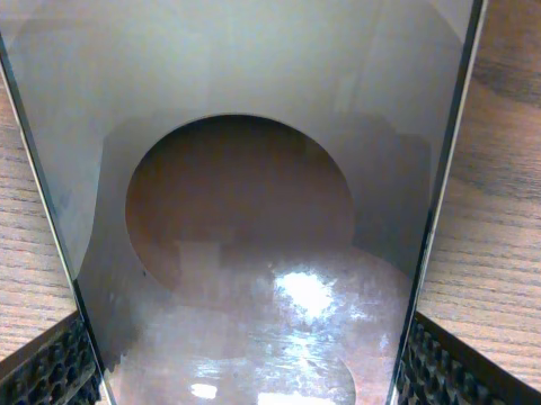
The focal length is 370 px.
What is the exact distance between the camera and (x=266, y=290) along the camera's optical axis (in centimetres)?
8.1

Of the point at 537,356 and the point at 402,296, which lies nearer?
the point at 402,296

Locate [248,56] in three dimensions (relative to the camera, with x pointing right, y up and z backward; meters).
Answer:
(-0.004, 0.024, -0.059)

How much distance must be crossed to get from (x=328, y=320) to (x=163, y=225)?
0.141ft

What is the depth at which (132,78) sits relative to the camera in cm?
6.1

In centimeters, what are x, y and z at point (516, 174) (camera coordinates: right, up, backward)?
(5.4, 0.6, -8.1)

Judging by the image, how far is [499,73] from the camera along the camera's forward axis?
7.1 centimetres

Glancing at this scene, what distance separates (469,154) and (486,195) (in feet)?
0.038

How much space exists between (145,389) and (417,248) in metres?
0.077

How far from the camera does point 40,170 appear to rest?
6.8cm

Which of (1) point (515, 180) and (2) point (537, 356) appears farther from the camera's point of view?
(2) point (537, 356)

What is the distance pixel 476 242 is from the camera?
0.089 meters

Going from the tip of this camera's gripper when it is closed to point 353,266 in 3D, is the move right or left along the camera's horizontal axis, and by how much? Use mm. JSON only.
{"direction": "right", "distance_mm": 22}

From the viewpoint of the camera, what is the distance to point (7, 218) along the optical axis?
81 millimetres

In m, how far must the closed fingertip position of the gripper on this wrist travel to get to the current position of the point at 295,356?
0.012

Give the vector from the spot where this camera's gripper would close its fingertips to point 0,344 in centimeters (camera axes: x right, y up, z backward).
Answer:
(-7.1, -0.6, -0.3)

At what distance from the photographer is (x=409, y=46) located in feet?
0.195

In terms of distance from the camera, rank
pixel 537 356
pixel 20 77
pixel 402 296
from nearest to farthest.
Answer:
1. pixel 20 77
2. pixel 402 296
3. pixel 537 356

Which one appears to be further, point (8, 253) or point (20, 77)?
point (8, 253)

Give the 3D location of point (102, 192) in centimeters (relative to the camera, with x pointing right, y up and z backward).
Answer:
(-3.3, 0.2, -7.0)

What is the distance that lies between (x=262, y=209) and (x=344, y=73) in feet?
0.095

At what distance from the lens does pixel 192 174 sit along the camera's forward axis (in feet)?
0.225

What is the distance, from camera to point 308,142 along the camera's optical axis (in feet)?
0.217

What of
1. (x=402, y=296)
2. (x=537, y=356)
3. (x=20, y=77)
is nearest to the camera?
(x=20, y=77)

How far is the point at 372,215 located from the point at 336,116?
0.021 metres

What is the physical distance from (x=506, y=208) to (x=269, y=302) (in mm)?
58
